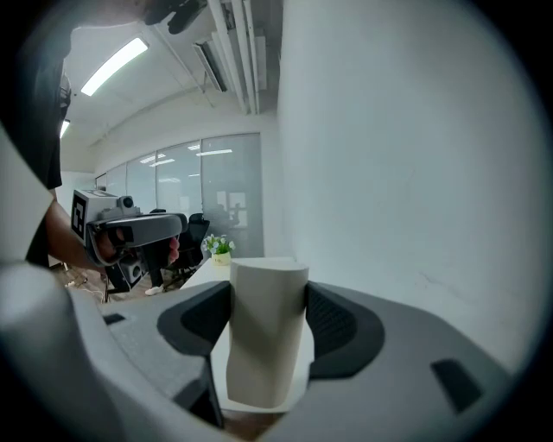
Tell me the distance from the viewpoint to the cream paper cup located at column 261, row 329. [mm]

74 mm

distance camera pixel column 218, row 213
[mm]

2101 mm

what depth is pixel column 334, row 161 at
[mm]

333 mm

How far is pixel column 317, row 286 from me, looking through this camera in mm?

81 mm

Give the depth of pixel column 393, row 198 relative to the camera. [mm]

154 mm

Which is the closer of the two, pixel column 249, row 114 or pixel column 296, row 319?

pixel column 296, row 319

How far off is pixel column 296, row 319 from the cream paper cup located at column 261, row 329 in mm?

27 mm

Tell me how far into the scene pixel column 194, row 202 sits, measured from the camera. [mm]

2055 mm

